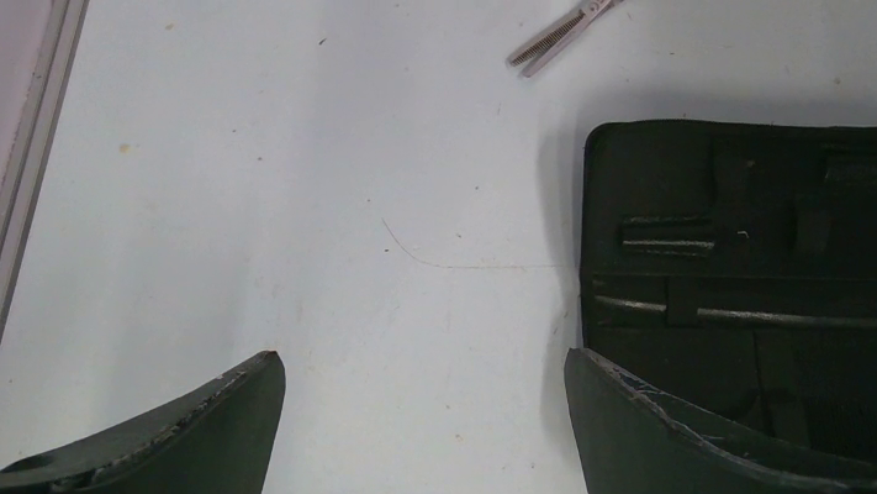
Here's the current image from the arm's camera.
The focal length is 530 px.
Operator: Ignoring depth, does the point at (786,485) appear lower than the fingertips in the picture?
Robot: Yes.
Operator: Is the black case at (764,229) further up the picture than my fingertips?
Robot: Yes.
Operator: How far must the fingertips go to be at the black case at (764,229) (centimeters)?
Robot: Around 26.8 centimeters to the black case at (764,229).
